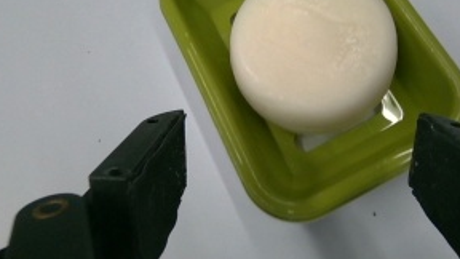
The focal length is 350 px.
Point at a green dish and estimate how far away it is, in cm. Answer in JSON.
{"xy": [301, 183], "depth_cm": 14.7}
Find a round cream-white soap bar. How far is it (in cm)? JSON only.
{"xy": [313, 35], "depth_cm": 12.6}
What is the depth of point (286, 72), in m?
0.12
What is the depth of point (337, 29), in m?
0.13
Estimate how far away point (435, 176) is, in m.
0.09
